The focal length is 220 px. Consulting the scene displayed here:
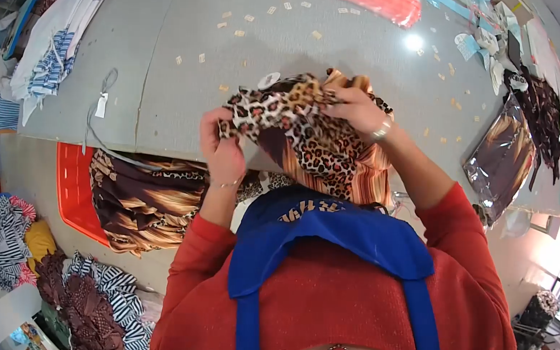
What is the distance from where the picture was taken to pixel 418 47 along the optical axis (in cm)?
42.7

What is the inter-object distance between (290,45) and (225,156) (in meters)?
0.328

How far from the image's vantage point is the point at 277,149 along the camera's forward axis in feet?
1.148

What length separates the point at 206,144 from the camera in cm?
29.4

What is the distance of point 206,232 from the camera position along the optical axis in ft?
1.087

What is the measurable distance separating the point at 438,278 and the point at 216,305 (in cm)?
22.0

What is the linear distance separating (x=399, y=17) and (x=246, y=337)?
2.322ft

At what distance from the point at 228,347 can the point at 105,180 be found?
2.180ft

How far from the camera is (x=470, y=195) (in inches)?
18.44

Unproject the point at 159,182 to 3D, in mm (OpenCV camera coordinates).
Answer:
(-343, 20, 565)

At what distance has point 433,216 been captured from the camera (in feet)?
0.973

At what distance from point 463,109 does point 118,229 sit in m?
1.174

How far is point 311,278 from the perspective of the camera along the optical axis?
198mm

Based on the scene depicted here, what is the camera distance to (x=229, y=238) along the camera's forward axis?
1.111 ft

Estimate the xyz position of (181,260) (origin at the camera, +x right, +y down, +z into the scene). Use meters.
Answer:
(-0.165, 0.143, 0.327)

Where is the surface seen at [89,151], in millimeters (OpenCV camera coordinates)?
(-779, -95, 651)

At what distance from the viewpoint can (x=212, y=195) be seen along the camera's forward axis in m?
0.325
